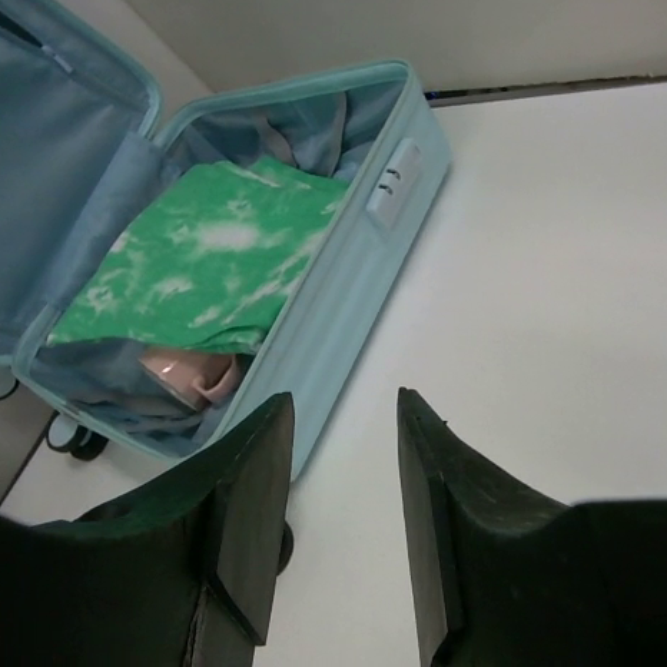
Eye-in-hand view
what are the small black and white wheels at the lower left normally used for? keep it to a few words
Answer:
rolling the case along
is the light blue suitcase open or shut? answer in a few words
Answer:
it's open
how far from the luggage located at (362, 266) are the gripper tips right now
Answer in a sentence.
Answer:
I estimate 346 millimeters.
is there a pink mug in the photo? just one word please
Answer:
yes
